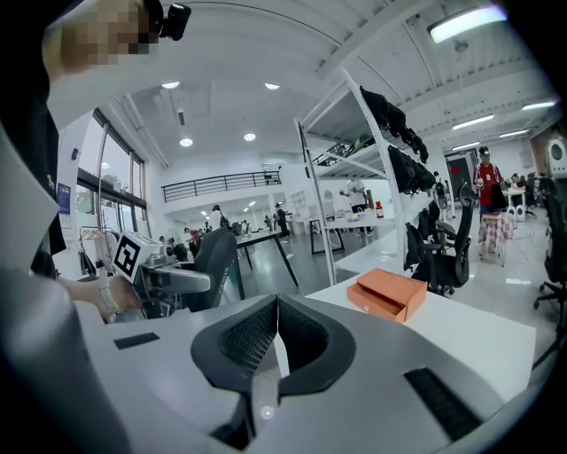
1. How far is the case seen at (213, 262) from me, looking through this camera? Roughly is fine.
19 centimeters.
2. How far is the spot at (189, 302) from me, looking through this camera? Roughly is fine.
17 centimeters.
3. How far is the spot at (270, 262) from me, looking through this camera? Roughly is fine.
276 centimeters.
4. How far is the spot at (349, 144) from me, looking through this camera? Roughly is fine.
134 centimeters.
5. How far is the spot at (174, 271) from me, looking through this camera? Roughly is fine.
15 centimeters.
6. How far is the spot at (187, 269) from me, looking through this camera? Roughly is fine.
22 centimeters.
